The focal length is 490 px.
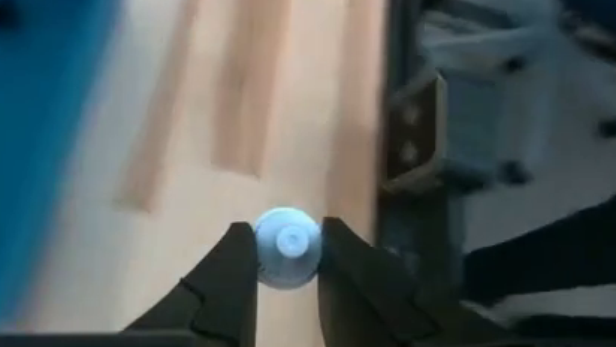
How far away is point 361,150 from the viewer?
0.242 m

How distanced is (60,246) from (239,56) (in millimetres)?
121

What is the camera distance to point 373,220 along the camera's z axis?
232 millimetres

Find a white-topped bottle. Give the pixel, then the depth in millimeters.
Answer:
[287,247], 105 millimeters

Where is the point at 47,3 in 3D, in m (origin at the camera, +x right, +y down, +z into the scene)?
(-0.121, -0.079, 0.209)

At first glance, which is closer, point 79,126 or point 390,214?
point 79,126

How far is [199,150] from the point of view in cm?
21.3

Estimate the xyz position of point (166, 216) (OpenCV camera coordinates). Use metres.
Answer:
(-0.060, 0.018, 0.198)

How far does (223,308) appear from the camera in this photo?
0.066 metres

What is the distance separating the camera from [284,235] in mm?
105

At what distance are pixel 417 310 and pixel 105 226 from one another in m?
0.154

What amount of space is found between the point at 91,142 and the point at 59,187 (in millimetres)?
24

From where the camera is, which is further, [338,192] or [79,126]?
[338,192]

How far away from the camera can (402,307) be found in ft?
0.226

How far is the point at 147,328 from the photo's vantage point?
0.059 metres

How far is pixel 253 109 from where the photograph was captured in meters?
0.229

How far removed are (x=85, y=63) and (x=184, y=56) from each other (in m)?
0.045

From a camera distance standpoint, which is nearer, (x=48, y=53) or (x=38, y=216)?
(x=38, y=216)
